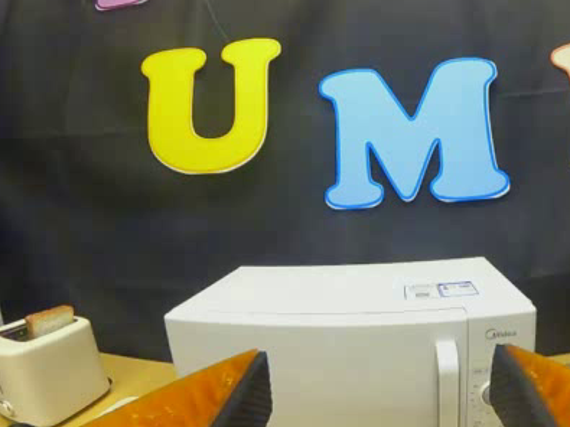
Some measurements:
<question>Can you tell how far the spot at pixel (310,372) is from the camera? Give it in inches. A rough figure will do.</question>
<answer>about 18 inches</answer>
<question>Tell me which of the spot at pixel (422,411) and the cream toaster at (39,368) sits nearer to the lens.</question>
<answer>the spot at pixel (422,411)</answer>
<question>How much further from the camera does the spot at pixel (20,25) appear to be than the spot at pixel (475,370)? Give it in inches. A rough figure will do.</question>
<answer>about 23 inches</answer>
<question>At what distance from the camera does the white microwave at (349,367) appear? Give it in inches. A rough figure will do.</question>
<answer>about 18 inches</answer>
